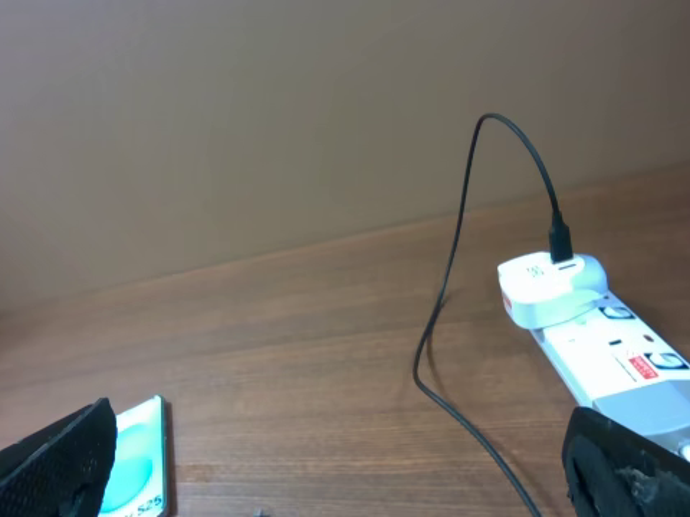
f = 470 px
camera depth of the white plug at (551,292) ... 12.5 inches
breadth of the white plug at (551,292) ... 2.7 inches
